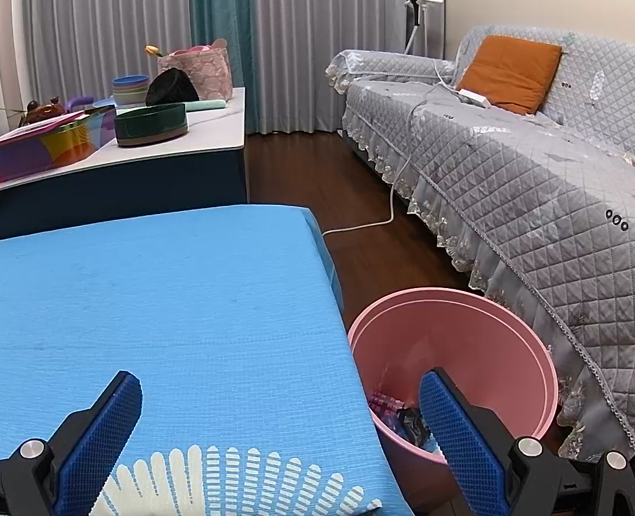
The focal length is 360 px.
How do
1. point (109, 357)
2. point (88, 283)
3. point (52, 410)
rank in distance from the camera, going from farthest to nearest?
point (88, 283) → point (109, 357) → point (52, 410)

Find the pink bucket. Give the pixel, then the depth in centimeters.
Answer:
(499,339), 41.6 centimeters

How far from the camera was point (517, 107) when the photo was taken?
3.821 feet

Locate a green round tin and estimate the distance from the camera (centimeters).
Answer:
(151, 124), 55.2 centimeters

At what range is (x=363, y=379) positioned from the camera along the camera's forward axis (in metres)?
0.446

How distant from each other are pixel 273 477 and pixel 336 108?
7.944 ft

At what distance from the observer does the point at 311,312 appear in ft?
1.171

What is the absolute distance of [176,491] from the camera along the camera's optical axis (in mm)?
187

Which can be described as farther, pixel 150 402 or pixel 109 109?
pixel 109 109

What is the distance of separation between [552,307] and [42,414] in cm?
74.4

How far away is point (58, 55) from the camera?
1.635m

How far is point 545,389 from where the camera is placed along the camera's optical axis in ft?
1.046

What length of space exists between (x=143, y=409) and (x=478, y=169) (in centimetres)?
79.1

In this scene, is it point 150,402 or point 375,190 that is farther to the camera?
point 375,190

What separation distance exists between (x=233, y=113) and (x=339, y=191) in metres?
0.725

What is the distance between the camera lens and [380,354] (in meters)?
0.447

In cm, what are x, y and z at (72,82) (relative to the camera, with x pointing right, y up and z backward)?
(-162.1, 124.5, -177.5)

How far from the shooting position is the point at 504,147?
0.652m

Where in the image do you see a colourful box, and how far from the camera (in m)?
(48,148), 0.475 m

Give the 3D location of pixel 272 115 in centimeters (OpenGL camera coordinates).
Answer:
(-28.5, 97.0, -226.3)

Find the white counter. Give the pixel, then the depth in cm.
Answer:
(216, 134), 60.4 cm
